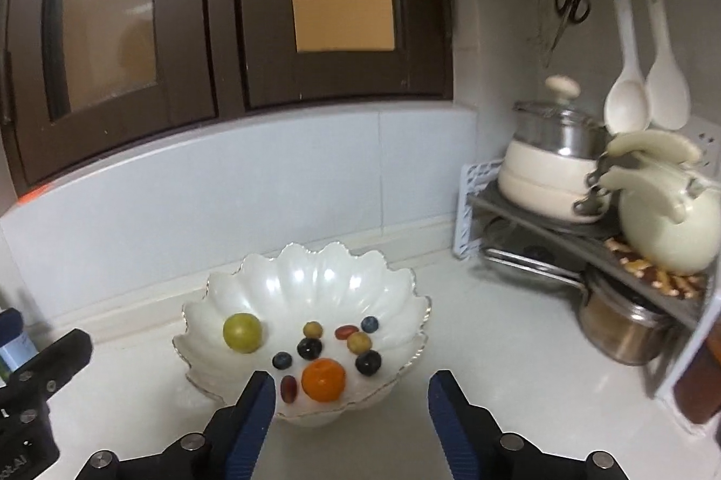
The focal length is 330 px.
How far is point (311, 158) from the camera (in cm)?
42.8
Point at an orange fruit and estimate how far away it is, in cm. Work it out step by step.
Pixel: (324, 377)
Edges: (323, 357), (323, 402)
Apparent size = 402 - 357 = 45 px
Real size ≈ 4.4 cm
Distance from the camera = focal length * real size / apparent size = 330 * 4.4 / 45 = 32.3 cm
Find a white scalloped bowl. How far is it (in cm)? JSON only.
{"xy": [333, 287], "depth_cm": 46.1}
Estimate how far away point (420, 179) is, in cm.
51.0
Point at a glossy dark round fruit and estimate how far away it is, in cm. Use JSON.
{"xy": [309, 348], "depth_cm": 36.4}
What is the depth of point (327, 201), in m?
0.47
